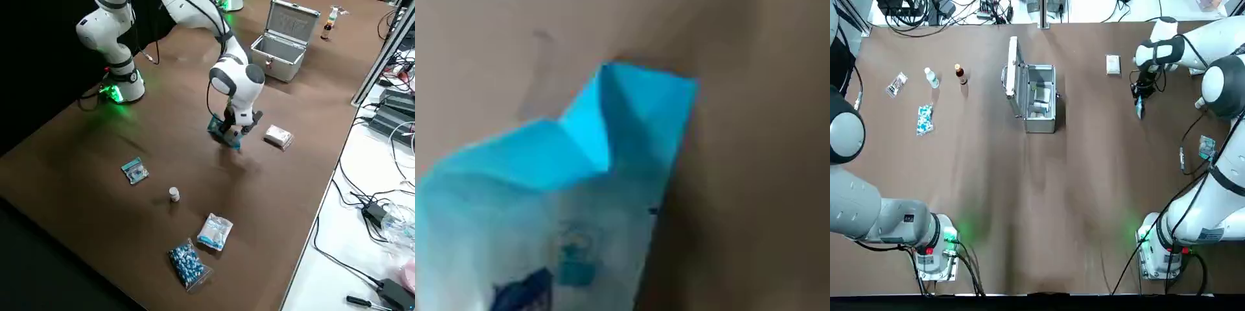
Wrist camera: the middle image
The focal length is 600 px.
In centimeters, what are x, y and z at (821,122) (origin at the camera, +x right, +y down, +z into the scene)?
(4.5, -0.7, 14.6)

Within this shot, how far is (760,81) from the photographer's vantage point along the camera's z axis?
0.466 ft

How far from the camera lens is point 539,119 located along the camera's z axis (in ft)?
0.458

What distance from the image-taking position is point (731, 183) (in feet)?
0.485

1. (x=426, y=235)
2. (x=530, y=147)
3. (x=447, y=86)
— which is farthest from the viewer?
(x=447, y=86)

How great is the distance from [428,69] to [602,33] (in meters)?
0.039

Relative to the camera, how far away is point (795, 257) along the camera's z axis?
0.155 metres

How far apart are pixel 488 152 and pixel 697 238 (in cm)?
6.8

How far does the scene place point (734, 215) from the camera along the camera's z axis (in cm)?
15.0

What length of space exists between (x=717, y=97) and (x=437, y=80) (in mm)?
63

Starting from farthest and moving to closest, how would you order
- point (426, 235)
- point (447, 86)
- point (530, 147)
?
point (447, 86) > point (530, 147) > point (426, 235)

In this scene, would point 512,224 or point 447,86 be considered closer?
point 512,224

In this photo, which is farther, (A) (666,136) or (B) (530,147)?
(A) (666,136)

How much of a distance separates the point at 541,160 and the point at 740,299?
2.90 inches

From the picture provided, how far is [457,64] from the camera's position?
5.29 inches

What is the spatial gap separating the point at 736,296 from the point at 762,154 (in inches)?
1.48

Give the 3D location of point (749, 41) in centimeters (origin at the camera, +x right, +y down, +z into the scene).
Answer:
(2.7, -2.5, 13.9)

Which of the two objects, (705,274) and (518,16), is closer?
(518,16)

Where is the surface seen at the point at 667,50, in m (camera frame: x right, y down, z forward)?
(0.010, -0.023, 0.138)

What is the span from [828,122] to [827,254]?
34 millimetres

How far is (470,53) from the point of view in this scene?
13.4 cm

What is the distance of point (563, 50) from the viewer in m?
0.136

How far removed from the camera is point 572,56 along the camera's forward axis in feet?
0.448
